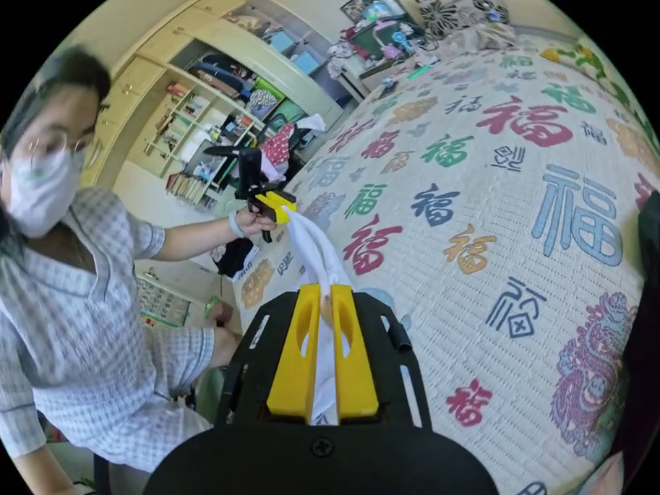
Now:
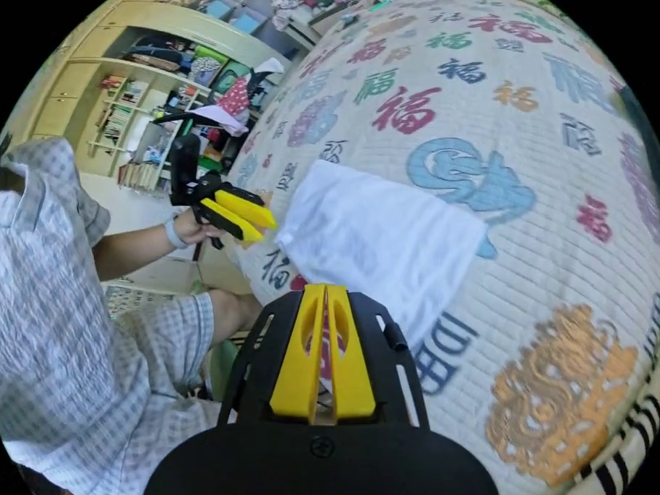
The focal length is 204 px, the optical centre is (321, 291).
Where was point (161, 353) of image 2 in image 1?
[167, 367]
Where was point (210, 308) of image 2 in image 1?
[211, 342]
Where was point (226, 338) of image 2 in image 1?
[218, 366]
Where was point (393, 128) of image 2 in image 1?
[352, 263]
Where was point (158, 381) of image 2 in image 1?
[160, 385]
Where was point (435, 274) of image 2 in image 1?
[322, 391]
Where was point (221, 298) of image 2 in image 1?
[222, 336]
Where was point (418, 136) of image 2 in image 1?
[362, 279]
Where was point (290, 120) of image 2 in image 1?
[304, 203]
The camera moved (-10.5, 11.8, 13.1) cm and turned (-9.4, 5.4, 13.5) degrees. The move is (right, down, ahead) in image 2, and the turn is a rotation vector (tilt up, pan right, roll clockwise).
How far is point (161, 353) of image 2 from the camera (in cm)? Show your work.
In image 1: (167, 367)
Lens distortion: too large to triangulate
Depth by eye ≈ 33.1 cm
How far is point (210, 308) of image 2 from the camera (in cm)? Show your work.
In image 1: (211, 342)
Lens distortion: too large to triangulate
Depth by eye ≈ 47.1 cm
